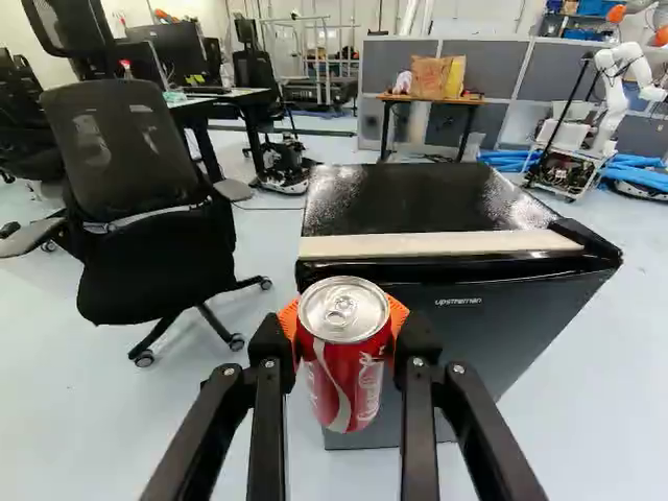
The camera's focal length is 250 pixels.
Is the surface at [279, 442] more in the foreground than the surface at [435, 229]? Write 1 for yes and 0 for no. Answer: 1
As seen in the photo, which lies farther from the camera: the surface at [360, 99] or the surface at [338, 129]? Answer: The surface at [338, 129].
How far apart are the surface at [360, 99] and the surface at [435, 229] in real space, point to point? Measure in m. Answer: Roughly 3.28 m.
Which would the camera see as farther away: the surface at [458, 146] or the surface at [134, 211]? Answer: The more distant is the surface at [458, 146].
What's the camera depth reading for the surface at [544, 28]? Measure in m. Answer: The surface at [544, 28] sits about 2.27 m away.
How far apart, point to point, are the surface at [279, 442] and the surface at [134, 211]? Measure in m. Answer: Approximately 1.11 m.
